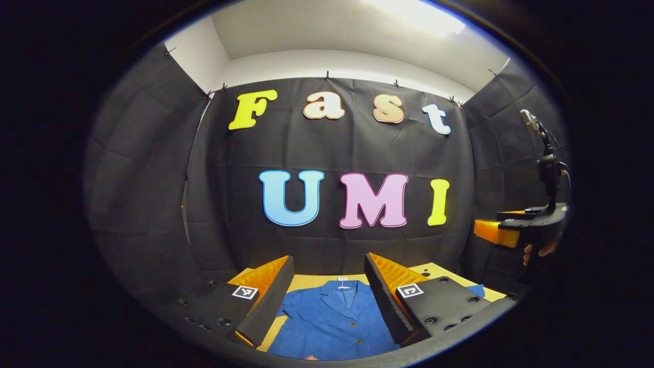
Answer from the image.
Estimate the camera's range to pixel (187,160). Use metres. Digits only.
0.729
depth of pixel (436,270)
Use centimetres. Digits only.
69.1
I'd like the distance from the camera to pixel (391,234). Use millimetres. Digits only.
801
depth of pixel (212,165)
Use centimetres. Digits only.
80.8
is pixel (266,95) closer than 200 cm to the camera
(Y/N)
Y
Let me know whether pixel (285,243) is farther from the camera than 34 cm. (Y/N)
Y
